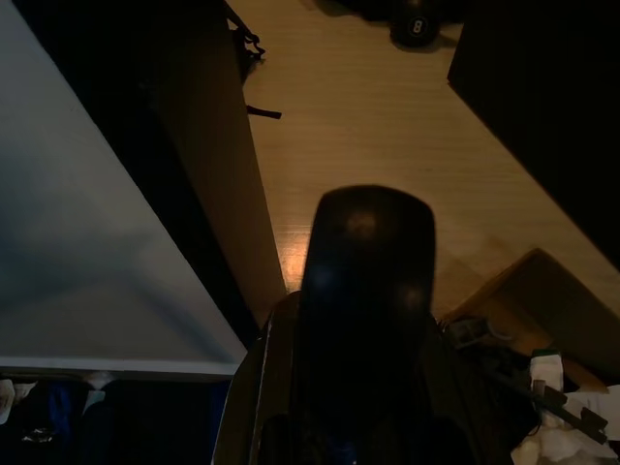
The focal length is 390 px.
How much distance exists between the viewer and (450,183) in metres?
0.87

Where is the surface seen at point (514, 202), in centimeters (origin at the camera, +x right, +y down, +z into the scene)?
(44.9, -5.2, 85.0)

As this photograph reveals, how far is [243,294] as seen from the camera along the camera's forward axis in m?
0.32

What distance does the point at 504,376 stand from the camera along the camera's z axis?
1.971 ft

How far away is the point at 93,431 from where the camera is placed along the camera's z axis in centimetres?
56.5

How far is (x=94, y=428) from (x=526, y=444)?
24.40 inches

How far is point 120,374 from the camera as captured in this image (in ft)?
1.96

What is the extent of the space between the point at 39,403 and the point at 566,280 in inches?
32.47

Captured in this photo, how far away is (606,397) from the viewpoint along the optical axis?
554 mm

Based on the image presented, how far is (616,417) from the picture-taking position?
54.5 centimetres

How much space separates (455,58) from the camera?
3.118ft

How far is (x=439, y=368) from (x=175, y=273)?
0.780 feet

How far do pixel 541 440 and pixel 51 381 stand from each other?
2.409 feet

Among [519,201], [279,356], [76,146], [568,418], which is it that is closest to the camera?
[279,356]

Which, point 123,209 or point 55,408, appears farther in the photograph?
point 55,408

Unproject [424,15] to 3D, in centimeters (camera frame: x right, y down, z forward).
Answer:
(30.5, -55.4, 102.5)

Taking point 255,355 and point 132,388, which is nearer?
point 255,355

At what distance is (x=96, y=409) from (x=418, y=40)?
1112 mm

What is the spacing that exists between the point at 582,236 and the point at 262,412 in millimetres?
949

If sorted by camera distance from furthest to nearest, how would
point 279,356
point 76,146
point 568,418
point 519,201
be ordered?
point 519,201, point 568,418, point 76,146, point 279,356

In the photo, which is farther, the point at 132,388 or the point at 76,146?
the point at 132,388

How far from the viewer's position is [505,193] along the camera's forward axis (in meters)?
0.86

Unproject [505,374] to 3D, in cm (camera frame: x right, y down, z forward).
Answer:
(30.6, 23.1, 60.6)
